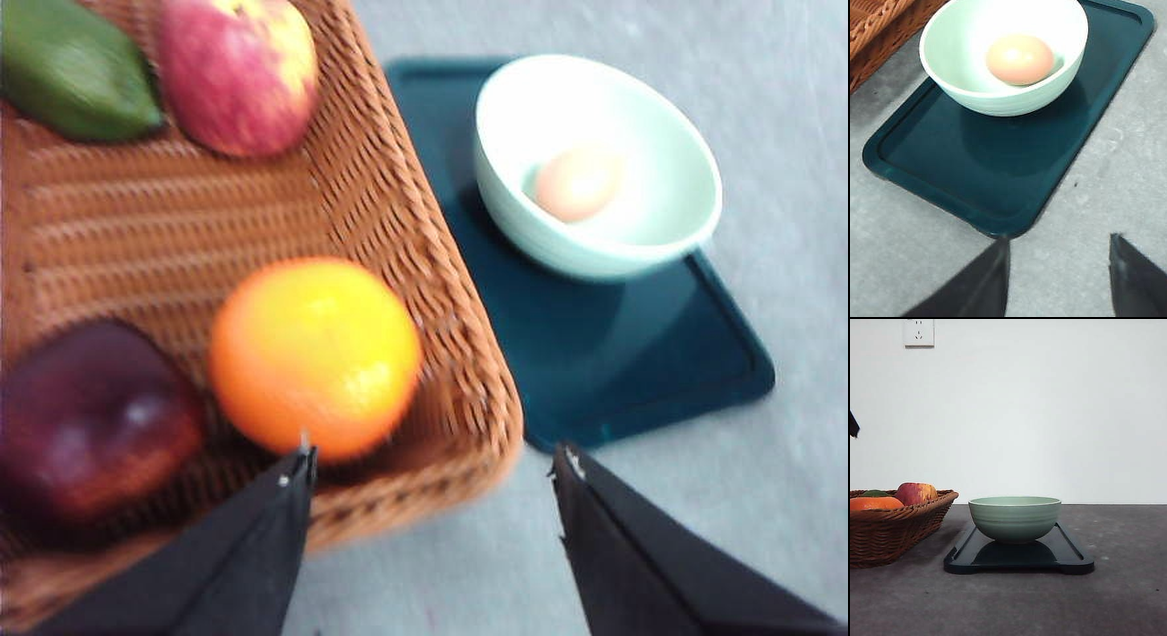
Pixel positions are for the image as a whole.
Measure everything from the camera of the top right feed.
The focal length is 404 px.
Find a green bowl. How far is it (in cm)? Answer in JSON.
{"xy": [965, 71], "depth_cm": 35.6}
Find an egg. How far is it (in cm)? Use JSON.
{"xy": [1020, 59], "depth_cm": 33.2}
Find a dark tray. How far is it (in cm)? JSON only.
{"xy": [1006, 170], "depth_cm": 31.9}
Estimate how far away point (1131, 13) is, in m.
0.40
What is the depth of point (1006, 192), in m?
0.31
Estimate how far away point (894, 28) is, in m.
0.39
